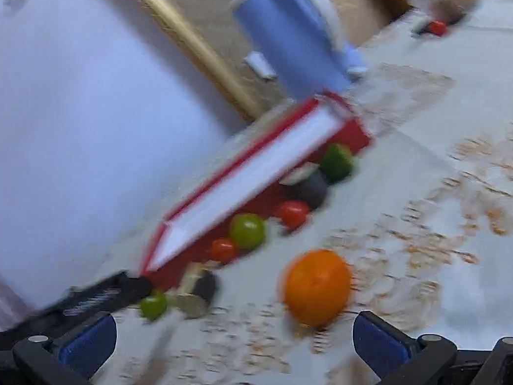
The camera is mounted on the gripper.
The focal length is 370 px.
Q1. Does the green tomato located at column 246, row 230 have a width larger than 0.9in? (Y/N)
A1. Y

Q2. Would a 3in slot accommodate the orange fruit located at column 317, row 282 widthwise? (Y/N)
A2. Y

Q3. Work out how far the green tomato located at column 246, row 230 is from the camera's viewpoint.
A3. The camera is 13.4in from the green tomato located at column 246, row 230.

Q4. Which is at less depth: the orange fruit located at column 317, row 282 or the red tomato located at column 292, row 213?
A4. Going with the orange fruit.

